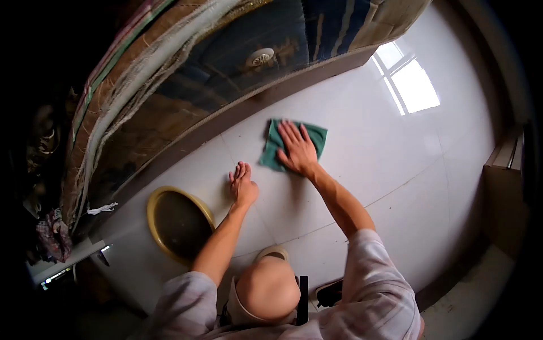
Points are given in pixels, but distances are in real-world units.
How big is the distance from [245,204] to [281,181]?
15.3 cm

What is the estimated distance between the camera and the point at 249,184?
510mm

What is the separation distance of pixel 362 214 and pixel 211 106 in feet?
1.273

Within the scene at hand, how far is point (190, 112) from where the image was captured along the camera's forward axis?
0.833 ft

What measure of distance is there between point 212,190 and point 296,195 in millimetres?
310

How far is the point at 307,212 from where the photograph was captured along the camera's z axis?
574mm

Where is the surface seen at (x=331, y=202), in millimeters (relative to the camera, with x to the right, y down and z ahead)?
(154, 98, 415)

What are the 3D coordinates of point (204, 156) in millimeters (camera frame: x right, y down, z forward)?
(-247, -26, 615)

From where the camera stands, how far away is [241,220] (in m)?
0.435

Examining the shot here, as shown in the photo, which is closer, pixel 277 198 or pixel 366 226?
pixel 366 226

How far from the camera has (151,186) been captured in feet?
2.221

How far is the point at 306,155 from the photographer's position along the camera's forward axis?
512 millimetres

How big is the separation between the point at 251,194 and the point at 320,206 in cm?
24.9

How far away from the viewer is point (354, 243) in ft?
0.998

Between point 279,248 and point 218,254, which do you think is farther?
point 279,248

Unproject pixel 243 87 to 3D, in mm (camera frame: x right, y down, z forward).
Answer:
(-44, -123, 259)

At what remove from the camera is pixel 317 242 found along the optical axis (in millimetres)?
585

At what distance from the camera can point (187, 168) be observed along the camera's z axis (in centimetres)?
63.2

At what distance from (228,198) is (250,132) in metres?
0.250

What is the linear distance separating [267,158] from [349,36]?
1.429 feet
